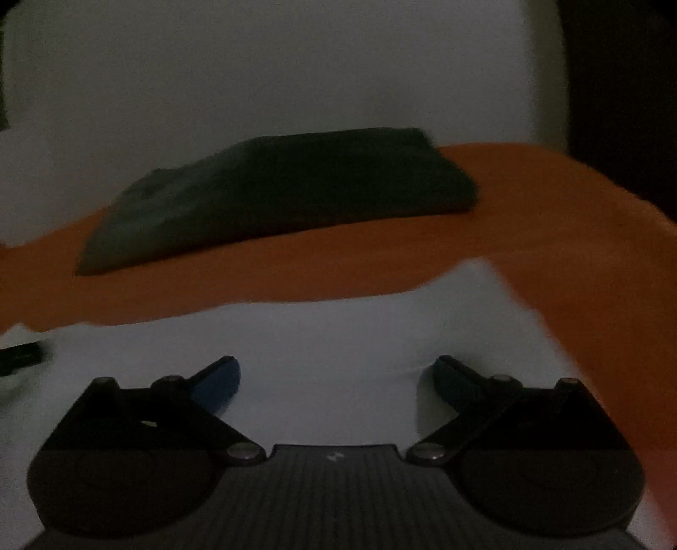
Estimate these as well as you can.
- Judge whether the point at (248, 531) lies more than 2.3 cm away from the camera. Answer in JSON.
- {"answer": true}
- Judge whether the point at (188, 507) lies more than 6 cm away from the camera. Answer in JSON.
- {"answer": false}
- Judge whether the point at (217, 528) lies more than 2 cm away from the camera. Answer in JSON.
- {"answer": true}
